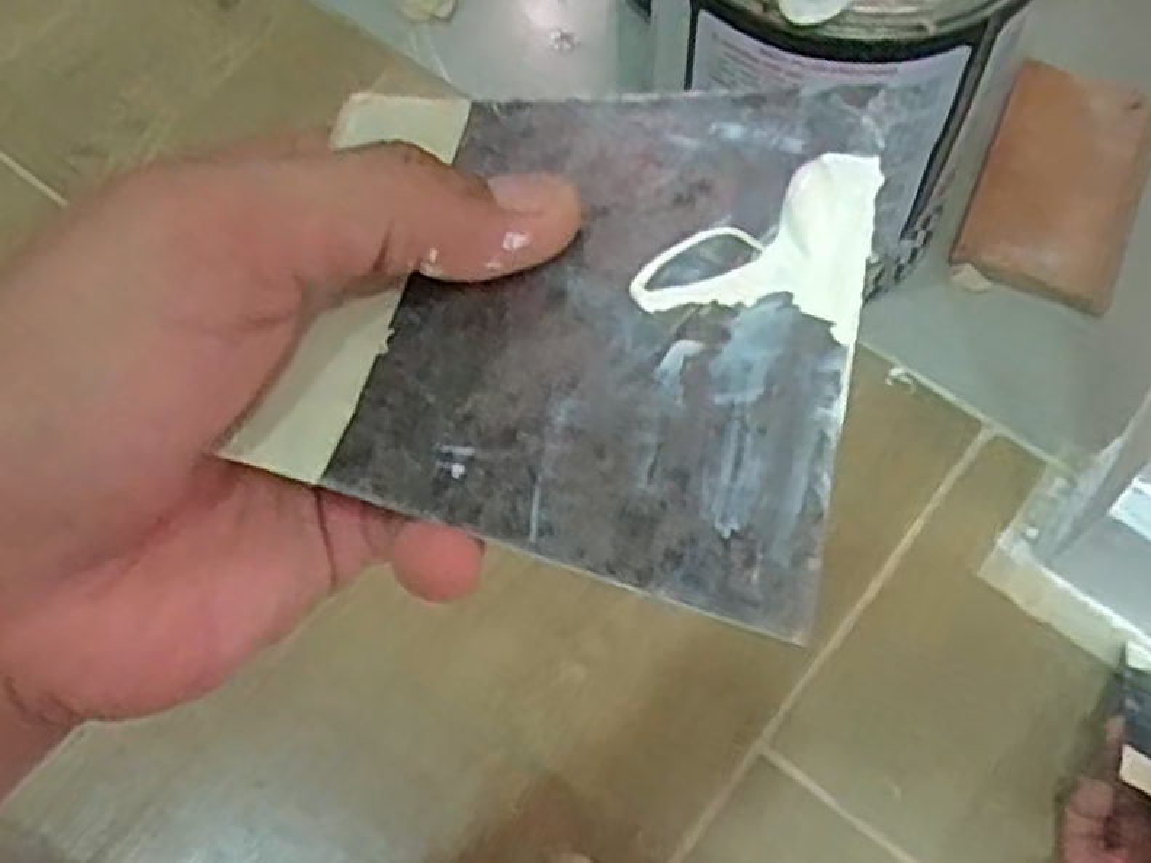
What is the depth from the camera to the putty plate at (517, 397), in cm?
18.9
